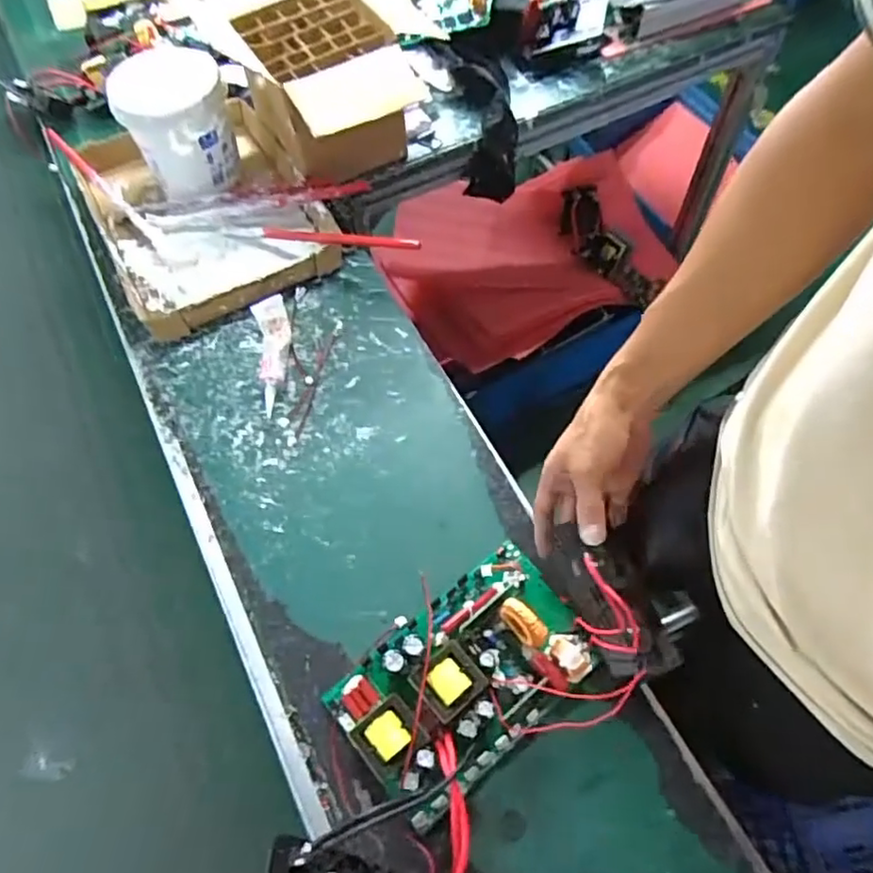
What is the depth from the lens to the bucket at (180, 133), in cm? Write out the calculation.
Opposite edges: (150, 48), (209, 197)
Real span parallel to the image plane: about 19.7 cm
Span in pixels = sqrt((209 - 150)^2 + (197 - 48)^2) = 160 px
Focal length: about 630 px
Depth = focal length * real span / span in pixels = 630 * 19.7 / 160 = 77.6 cm
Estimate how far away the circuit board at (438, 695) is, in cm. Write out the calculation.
Opposite edges: (312, 849), (563, 603)
Real span parallel to the image plane: about 28.5 cm
Span in pixels = sqrt((563 - 312)^2 + (849 - 603)^2) = 351 px
Depth = focal length * real span / span in pixels = 630 * 28.5 / 351 = 51.2 cm
